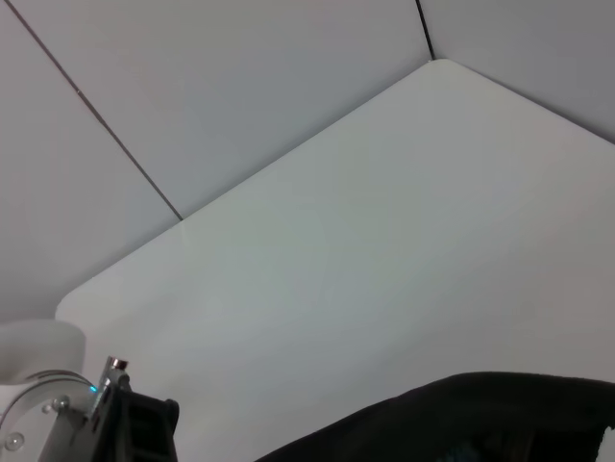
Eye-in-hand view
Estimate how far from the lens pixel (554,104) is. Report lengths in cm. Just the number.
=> 60.6
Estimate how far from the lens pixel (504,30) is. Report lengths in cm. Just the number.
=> 60.5
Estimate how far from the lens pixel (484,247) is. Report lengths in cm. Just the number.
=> 52.3
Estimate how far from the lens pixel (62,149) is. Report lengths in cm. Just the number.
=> 63.8
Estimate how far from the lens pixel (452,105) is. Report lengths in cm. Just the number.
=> 68.1
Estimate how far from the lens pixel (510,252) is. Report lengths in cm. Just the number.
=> 50.8
